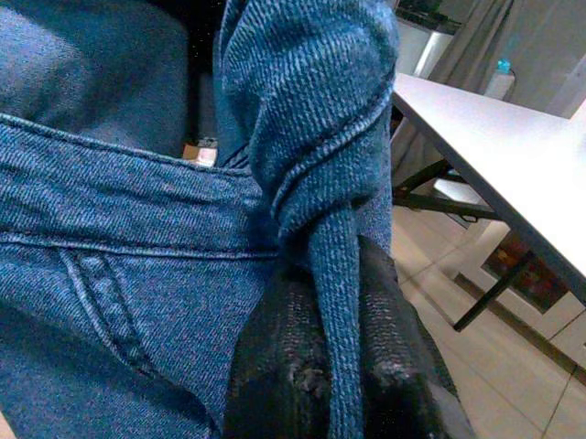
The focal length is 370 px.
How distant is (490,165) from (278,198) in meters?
0.43

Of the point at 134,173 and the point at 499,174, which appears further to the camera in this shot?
the point at 499,174

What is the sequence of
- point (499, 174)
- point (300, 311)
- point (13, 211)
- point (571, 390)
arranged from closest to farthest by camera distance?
point (300, 311) → point (13, 211) → point (499, 174) → point (571, 390)

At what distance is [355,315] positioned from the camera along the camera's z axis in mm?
62

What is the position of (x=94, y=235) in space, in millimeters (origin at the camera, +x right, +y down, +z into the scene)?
(-48, 5, 90)

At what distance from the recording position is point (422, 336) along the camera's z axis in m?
0.06

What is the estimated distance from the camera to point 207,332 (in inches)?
3.77

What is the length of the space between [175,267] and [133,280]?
0.035 feet

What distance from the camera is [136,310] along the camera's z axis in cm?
9.5

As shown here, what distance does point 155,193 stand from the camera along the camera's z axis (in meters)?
0.09

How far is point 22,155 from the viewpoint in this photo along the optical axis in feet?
0.28

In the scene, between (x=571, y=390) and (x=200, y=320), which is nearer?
(x=200, y=320)

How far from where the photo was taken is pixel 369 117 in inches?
2.62

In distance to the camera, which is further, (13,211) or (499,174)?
(499,174)

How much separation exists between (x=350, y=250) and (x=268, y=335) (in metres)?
0.02

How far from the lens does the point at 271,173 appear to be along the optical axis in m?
0.07

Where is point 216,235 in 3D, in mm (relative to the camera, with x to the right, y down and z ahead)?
(-20, 6, 101)

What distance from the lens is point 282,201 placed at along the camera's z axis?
0.232 ft

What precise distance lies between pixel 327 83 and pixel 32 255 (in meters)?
0.08

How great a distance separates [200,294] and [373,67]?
68mm

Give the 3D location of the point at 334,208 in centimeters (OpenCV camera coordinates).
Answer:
(0.7, -0.1, 6.6)

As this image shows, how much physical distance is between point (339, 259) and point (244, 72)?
4.1 cm

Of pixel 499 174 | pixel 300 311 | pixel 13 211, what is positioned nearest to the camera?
pixel 300 311
